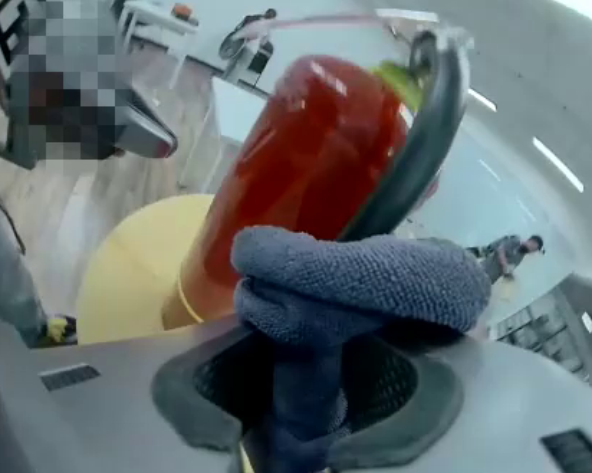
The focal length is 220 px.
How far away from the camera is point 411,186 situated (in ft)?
0.244

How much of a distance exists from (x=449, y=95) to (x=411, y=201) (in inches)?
1.72

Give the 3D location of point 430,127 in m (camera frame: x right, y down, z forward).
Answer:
(0.049, -0.038, 0.063)

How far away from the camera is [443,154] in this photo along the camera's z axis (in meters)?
0.071

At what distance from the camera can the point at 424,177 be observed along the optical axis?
0.241 ft

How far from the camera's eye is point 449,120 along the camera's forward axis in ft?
0.201

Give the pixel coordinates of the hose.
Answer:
(408, 147)

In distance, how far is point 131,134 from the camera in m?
0.146

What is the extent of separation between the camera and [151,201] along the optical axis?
1.252 meters

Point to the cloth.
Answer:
(351, 273)

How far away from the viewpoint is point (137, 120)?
14.3 centimetres

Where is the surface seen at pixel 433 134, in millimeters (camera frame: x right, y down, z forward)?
(51, -37, 65)

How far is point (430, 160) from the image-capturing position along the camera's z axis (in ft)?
0.233
